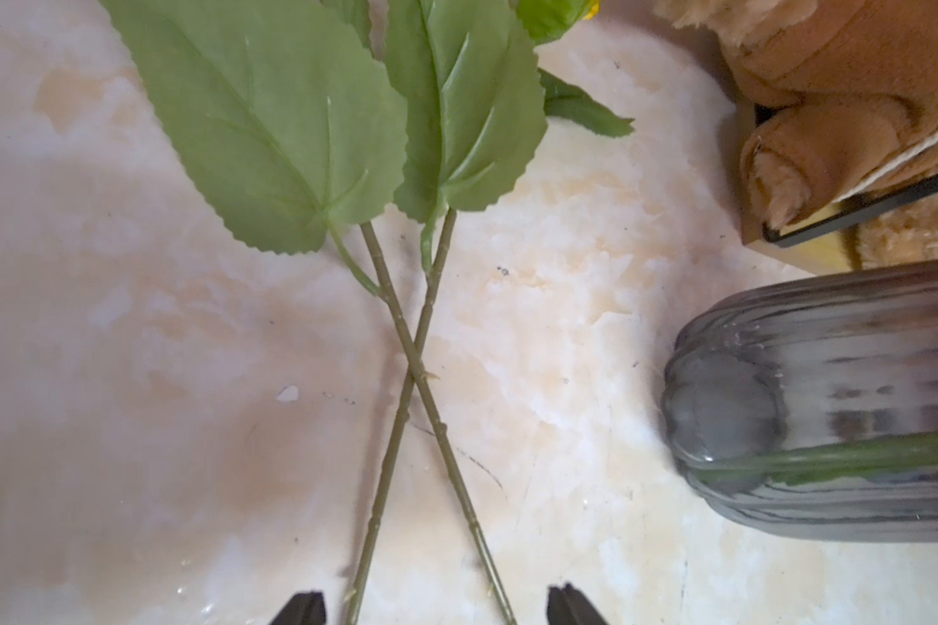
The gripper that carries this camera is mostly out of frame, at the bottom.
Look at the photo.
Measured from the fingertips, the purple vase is 5.8 inches away.
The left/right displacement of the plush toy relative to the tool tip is 7.6 inches to the right.
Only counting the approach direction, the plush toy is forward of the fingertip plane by 6.7 inches.
